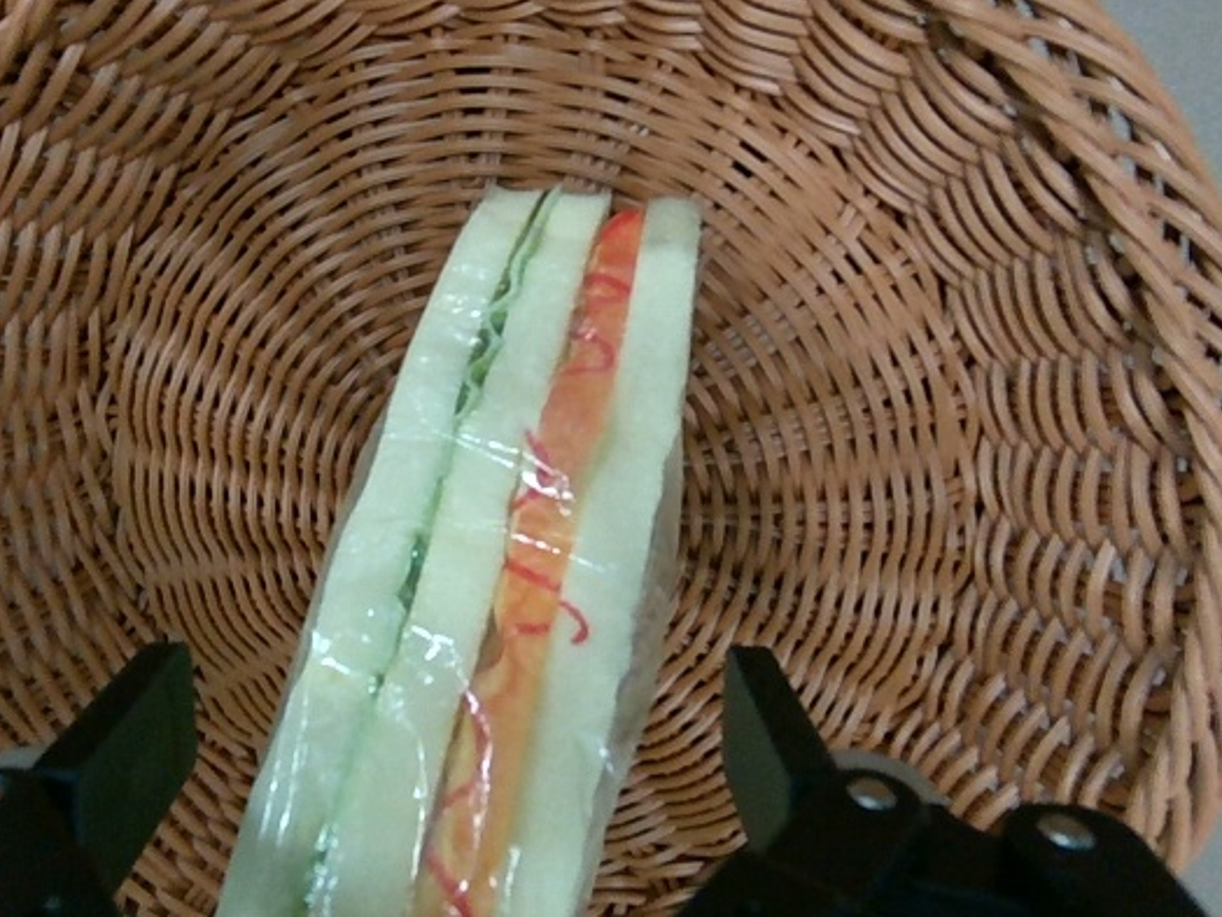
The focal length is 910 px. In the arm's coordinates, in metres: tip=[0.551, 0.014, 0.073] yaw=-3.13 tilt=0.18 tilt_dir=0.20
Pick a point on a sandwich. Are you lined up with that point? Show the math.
Sandwich: at (507, 570)
Going straight down, the gripper lands at: (466, 658)
Error right in the image ≈ 0.011 m
Error up in the image ≈ 0.026 m
Image right, in the arm's axes = (cos(yaw), sin(yaw)) = (cos(-3.13), sin(-3.13)) = (-1.000, -0.012)
Image up, in the arm's axes = (-sin(yaw), cos(yaw)) = (0.012, -1.000)
Move = error right × image right + error up × image up = 0.011 × (-1.000, -0.012) + 0.026 × (0.012, -1.000) = (-0.011, -0.026) m
New position = tip + move = (0.551, 0.014) + (-0.011, -0.026) = (0.540, -0.012) m
Distance to move = √((-0.011)² + (-0.026)²) = 0.028 m
Lined up (within 0.02 m)? 0.028 ≥ 0.02, so no
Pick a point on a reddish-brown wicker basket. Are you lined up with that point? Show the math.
Reddish-brown wicker basket: at (947, 383)
Going straight down, the gripper lands at: (466, 658)
Error right in the image ≈ 0.094 m
Error up in the image ≈ 0.040 m
Image right, in the arm's axes = (cos(yaw), sin(yaw)) = (cos(-3.13), sin(-3.13)) = (-1.000, -0.012)
Image up, in the arm's axes = (-sin(yaw), cos(yaw)) = (0.012, -1.000)
Move = error right × image right + error up × image up = 0.094 × (-1.000, -0.012) + 0.040 × (0.012, -1.000) = (-0.094, -0.041) m
New position = tip + move = (0.551, 0.014) + (-0.094, -0.041) = (0.457, -0.027) m
Distance to move = √((-0.094)² + (-0.041)²) = 0.103 m
Lined up (within 0.02 m)? 0.103 ≥ 0.02, so no
